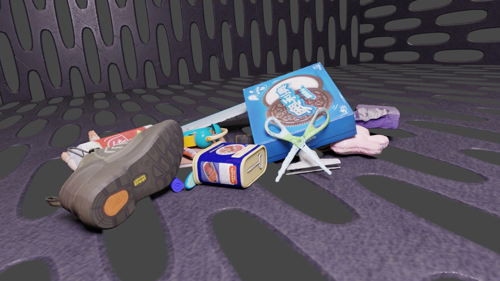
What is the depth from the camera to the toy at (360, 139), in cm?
71.9
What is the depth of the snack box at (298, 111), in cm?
77.0
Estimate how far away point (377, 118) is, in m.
0.81
